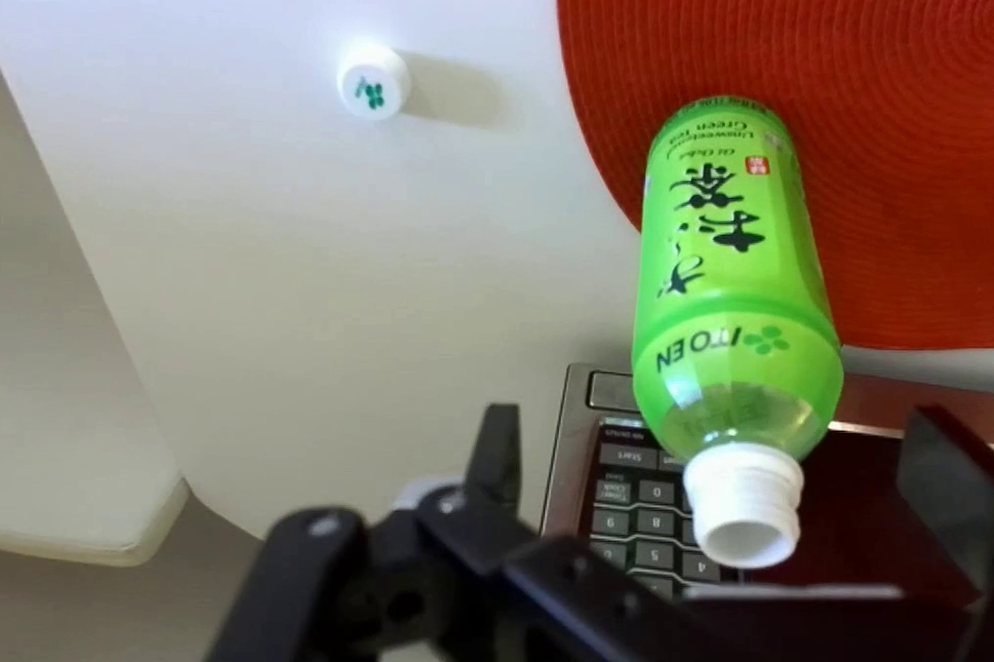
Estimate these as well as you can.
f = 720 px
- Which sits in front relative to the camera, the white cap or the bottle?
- The bottle
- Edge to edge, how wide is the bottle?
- 0.063 m
